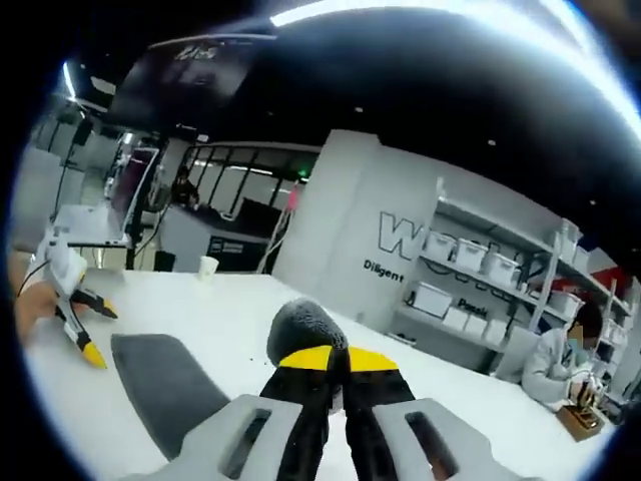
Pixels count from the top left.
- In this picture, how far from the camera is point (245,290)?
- Around 61.2 cm
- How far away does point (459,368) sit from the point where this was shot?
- Around 43.1 cm
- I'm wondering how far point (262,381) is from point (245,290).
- Around 37.0 cm
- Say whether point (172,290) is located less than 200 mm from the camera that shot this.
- No
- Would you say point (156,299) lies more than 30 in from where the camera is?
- No
